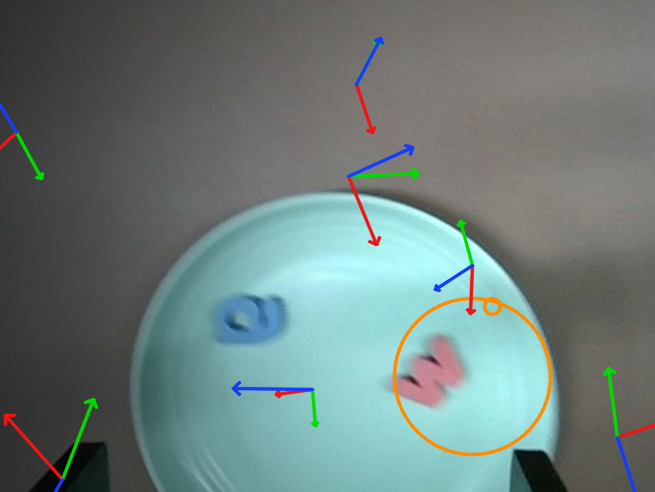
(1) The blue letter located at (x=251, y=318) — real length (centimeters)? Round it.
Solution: 3cm
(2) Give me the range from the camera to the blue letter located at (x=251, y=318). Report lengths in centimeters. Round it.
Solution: 34cm
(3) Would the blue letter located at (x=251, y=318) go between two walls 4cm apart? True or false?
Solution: true
